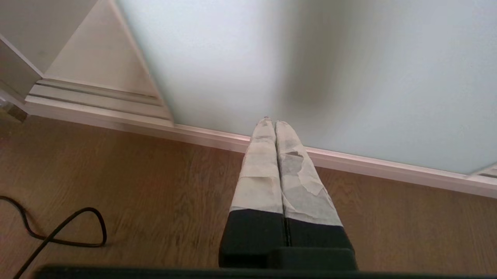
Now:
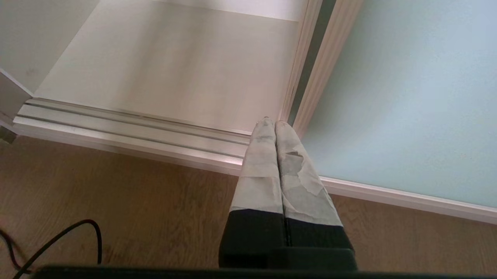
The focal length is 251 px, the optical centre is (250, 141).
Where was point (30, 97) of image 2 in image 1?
[40, 78]
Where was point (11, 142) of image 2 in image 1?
[22, 120]
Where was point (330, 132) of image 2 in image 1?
[325, 97]
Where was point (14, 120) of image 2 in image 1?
[26, 98]
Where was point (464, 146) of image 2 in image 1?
[448, 107]
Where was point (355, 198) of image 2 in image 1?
[351, 172]
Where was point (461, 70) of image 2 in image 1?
[439, 24]
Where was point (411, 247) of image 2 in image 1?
[404, 217]
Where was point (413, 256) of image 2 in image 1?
[405, 225]
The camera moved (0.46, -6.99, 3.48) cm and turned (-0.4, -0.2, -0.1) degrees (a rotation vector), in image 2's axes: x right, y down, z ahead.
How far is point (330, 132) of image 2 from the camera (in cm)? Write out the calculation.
Match in image 1: (325, 97)
Lens distortion: small
Without the rotation = (325, 97) rotated by (0.4, 0.2, 0.1) degrees = (326, 95)
Shift in y = 95 - 132 = -37 px
Pixels from centre = 95 - 141 = -46 px
Depth = (focal length * move down - pixels from centre * move ahead) / shift = (251 * (-6.99) - (-46) * 3.48) / (-37) = (-1754.49 - (-160.08)) / (-37) = -1594.41 / (-37) = 43.1 cm
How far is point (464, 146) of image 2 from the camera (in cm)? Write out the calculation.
Match in image 1: (448, 107)
Lens distortion: small
Without the rotation = (448, 107) rotated by (0.4, 0.2, 0.1) degrees = (450, 105)
Shift in y = 105 - 146 = -41 px
Pixels from centre = 105 - 141 = -36 px
Depth = (focal length * move down - pixels from centre * move ahead) / shift = (251 * (-6.99) - (-36) * 3.48) / (-41) = (-1754.49 - (-125.28)) / (-41) = -1629.21 / (-41) = 39.7 cm
